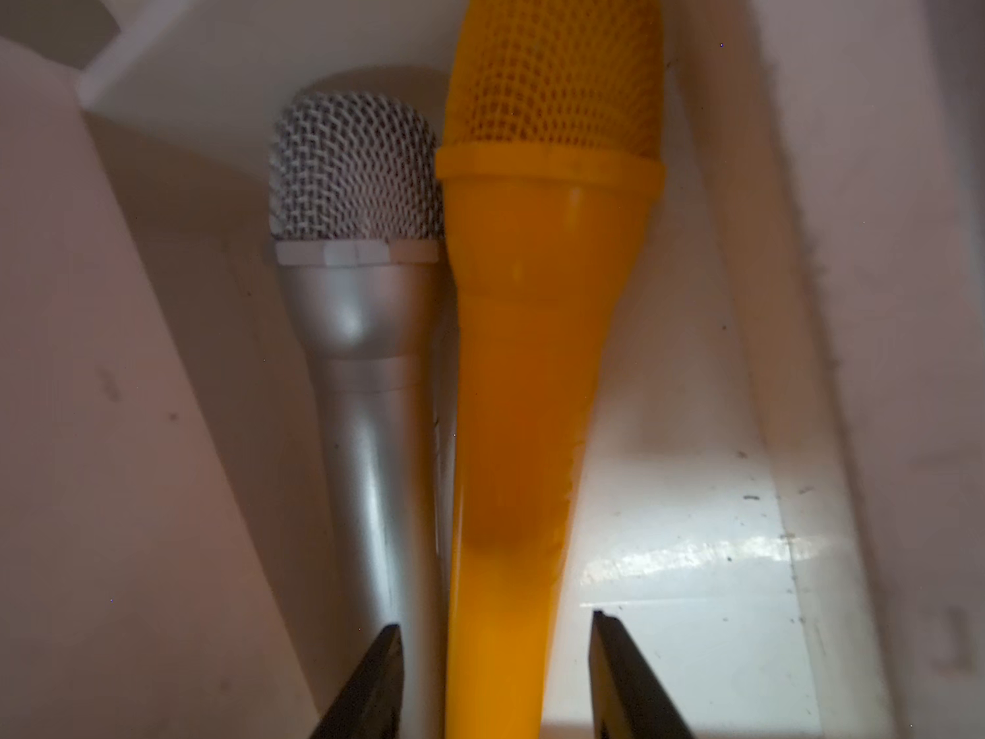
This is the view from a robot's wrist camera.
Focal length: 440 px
Side offset from my fingertips to the orange mic near (520, 411) in metres? Digits only. Use signs: + is left.

-0.005

Is the robot's tool lined up with the silver mic near (363, 411), allowing 0.03 m of error? (yes/no)

no

Does the drawer near (672, 548) sit on the left-hand side of the gripper in this picture? (yes/no)

no

Report the distance the orange mic near (520, 411) lies ahead of the fingertips along the gripper's heading. In metres, please. Digits only.

0.033

Tell me whether the hand should shift up or down, as the wrist camera sees it, to point at the orange mic near (520, 411).

up

What's the remaining forward stroke to the silver mic near (363, 411) in metres? Digits only.

0.044

